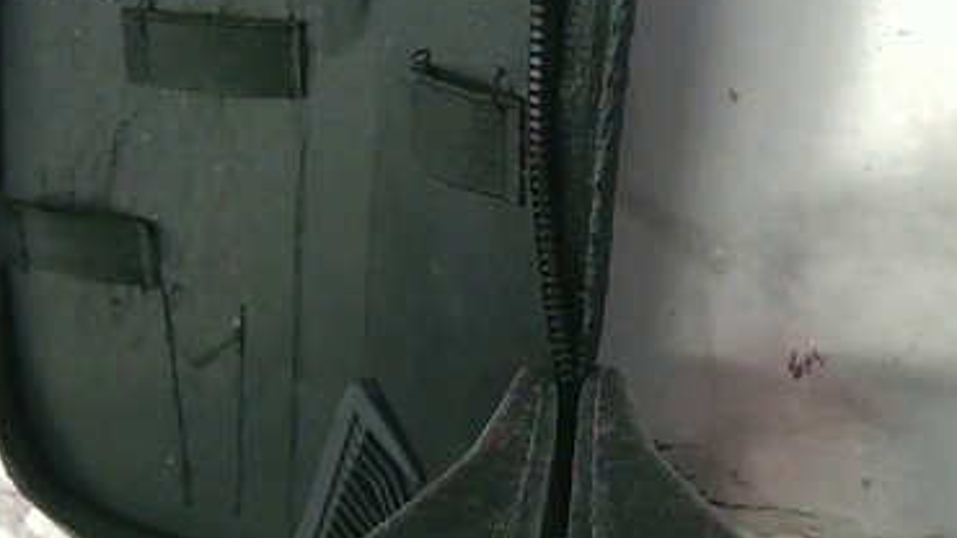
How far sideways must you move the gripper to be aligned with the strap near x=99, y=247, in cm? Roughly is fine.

11 cm to the left, roughly.

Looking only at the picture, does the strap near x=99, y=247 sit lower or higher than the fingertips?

The strap near x=99, y=247 is higher in the picture.

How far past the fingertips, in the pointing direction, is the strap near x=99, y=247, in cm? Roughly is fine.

Approximately 7 cm.

